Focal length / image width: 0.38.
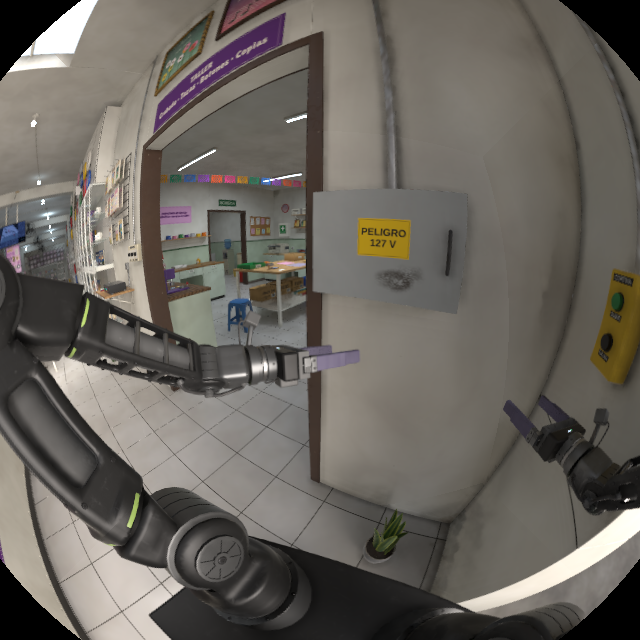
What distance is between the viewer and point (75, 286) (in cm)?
14.7

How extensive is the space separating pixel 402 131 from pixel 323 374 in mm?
926

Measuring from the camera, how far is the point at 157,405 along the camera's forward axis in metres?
1.785

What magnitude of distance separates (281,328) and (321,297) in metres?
2.844

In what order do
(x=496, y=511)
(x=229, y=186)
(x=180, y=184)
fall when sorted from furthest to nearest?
(x=229, y=186), (x=180, y=184), (x=496, y=511)

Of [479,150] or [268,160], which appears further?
[268,160]

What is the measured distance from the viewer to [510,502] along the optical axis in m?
0.439

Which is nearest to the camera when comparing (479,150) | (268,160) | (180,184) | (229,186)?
(479,150)

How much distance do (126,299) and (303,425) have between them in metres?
2.420

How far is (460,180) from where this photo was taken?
0.513m

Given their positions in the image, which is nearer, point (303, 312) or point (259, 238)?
point (303, 312)

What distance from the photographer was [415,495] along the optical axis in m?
0.920

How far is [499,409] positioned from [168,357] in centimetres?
92.9

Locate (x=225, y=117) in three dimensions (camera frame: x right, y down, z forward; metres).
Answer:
(-1.093, -2.343, 1.933)

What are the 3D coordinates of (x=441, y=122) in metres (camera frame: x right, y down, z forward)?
(0.354, -0.576, 0.469)

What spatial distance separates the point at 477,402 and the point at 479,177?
0.709m

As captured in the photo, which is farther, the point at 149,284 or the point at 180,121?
the point at 149,284

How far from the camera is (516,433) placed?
605mm

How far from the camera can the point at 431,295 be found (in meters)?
0.557

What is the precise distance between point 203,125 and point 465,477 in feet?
12.780

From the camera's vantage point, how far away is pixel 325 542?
86.1cm

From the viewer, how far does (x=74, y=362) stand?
2.194 m

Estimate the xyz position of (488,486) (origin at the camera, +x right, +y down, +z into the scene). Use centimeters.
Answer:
(71.7, 70.8, 66.9)
